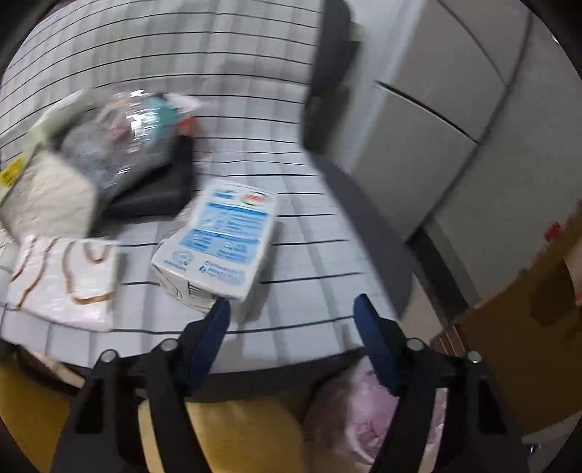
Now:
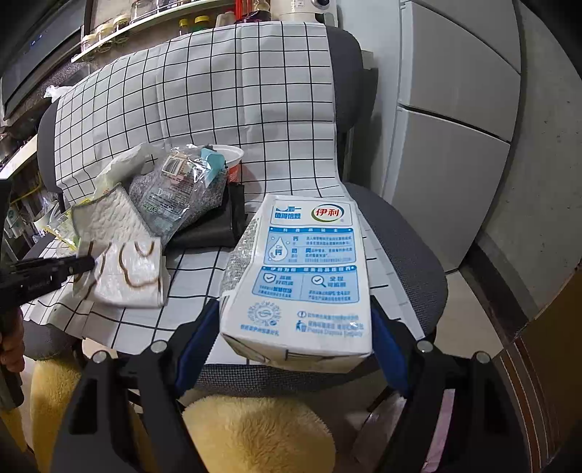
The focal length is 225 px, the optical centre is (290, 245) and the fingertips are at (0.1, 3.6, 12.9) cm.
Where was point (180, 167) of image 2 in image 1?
[119, 119]
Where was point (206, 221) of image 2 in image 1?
[149, 183]
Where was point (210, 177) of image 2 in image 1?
[156, 134]
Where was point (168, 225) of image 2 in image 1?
[102, 189]
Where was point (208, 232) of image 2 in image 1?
[151, 197]
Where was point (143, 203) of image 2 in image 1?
[74, 161]
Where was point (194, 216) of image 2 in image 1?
[133, 178]
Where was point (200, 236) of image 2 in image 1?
[141, 202]
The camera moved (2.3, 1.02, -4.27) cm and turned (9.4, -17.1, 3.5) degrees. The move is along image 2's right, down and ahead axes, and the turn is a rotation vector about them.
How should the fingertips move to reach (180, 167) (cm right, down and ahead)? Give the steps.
Same point in image 1: (119, 119)
Lens distortion: too large to triangulate
Depth ≈ 24.4 cm
Right of the camera ≈ -13.7 cm
Down from the camera ≈ -9.7 cm
Offset = (right, down, depth) - fingertips = (-13.7, -9.7, 24.4) - (0.1, 3.6, 12.9) = (-13.8, -13.3, 11.5) cm
Between the fingers? no
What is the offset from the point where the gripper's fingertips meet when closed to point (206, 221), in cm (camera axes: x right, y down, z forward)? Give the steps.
Same point in image 1: (149, 183)
Lens distortion: too large to triangulate
Depth ≈ 24.9 cm
Right of the camera ≈ -9.8 cm
Down from the camera ≈ -2.9 cm
Offset = (right, down, depth) - fingertips = (-9.8, -2.9, 24.9) - (0.1, 3.6, 12.9) = (-9.9, -6.5, 12.0) cm
Between the fingers? no
